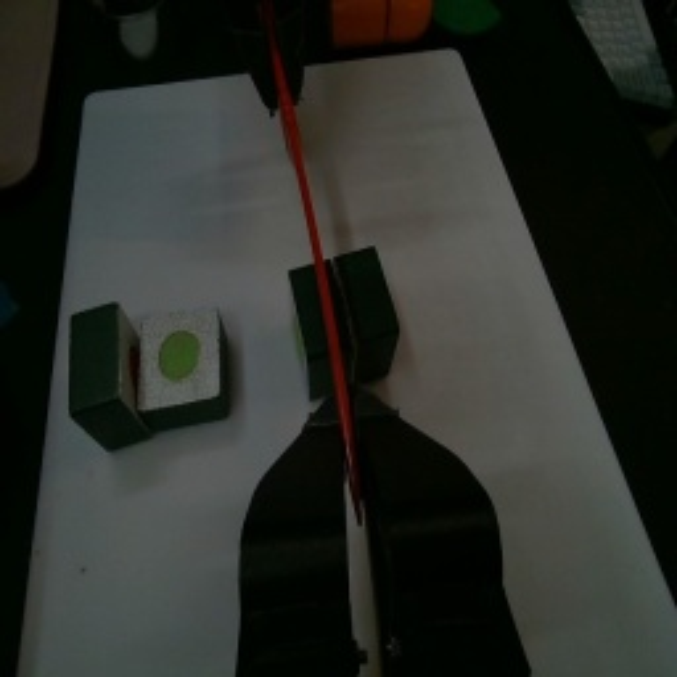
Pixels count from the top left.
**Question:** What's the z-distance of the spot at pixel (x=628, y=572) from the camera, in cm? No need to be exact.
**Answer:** 16 cm.

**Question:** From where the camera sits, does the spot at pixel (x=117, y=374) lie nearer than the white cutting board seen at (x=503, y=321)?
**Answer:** yes

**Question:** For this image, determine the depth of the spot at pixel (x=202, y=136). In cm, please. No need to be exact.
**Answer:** It's 25 cm away.

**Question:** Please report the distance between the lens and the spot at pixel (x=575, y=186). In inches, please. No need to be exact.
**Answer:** That's 9 in.

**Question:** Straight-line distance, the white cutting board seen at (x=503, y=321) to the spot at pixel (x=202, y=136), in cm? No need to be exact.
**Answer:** Somewhere around 19 cm.

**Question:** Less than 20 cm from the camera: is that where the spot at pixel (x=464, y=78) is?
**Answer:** no

